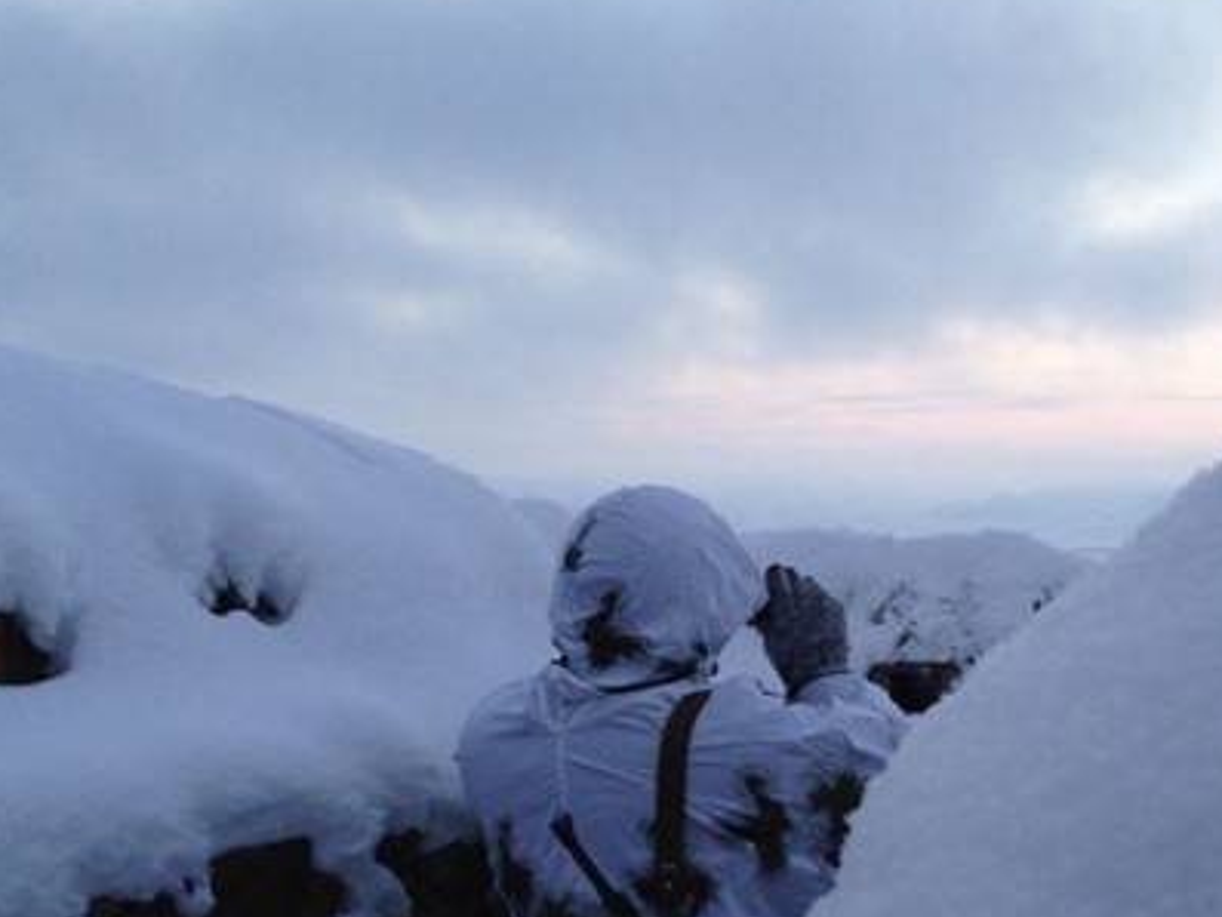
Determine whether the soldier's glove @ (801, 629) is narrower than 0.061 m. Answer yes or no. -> No.
